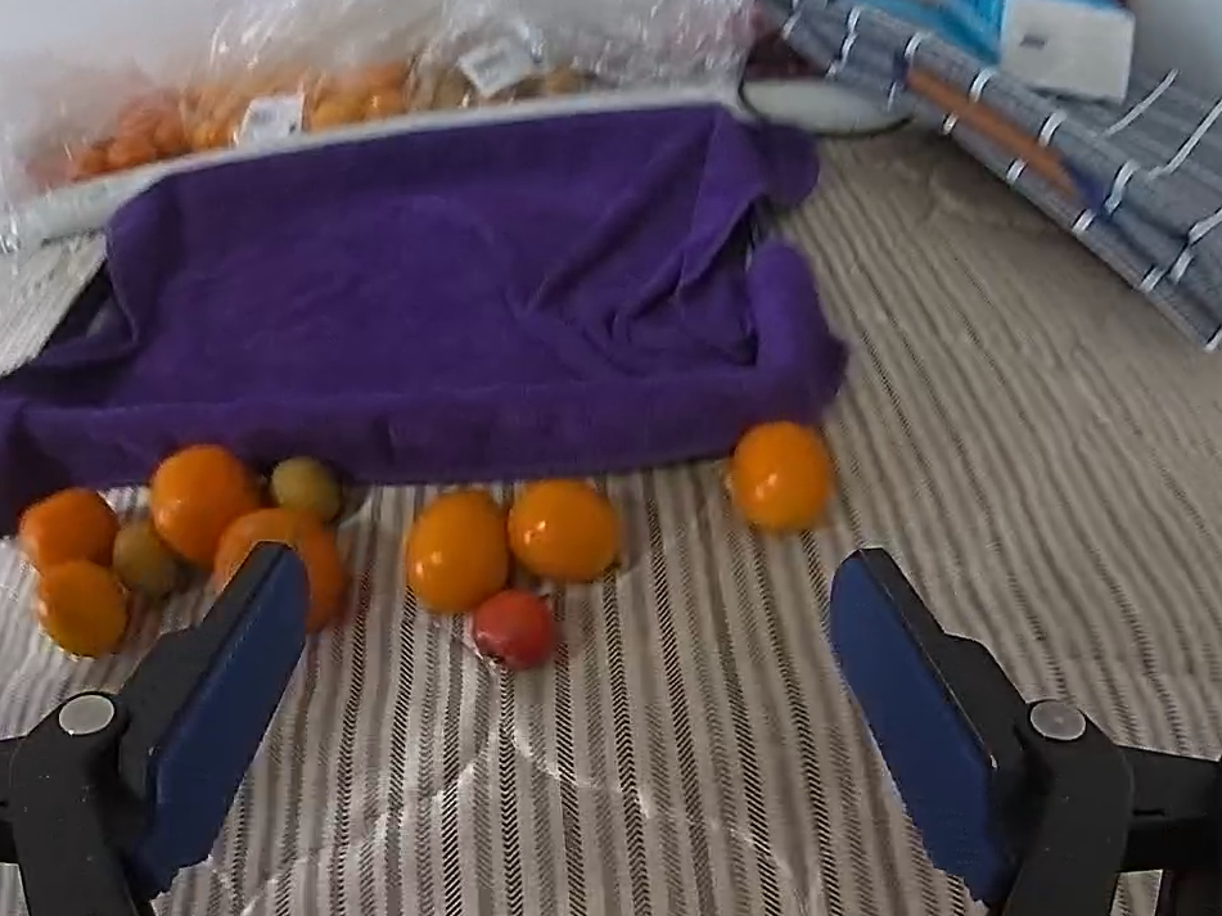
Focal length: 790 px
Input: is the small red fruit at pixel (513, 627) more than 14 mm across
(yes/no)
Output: Yes.
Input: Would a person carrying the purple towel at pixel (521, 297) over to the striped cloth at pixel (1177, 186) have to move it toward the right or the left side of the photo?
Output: Right.
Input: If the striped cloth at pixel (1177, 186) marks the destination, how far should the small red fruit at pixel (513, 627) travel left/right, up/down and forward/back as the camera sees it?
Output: 308 mm to the right; 155 mm up; 81 mm forward.
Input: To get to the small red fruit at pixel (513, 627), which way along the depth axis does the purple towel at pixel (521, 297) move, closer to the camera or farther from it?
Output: Closer.
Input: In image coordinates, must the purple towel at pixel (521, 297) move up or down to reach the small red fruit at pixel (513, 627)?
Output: Down.
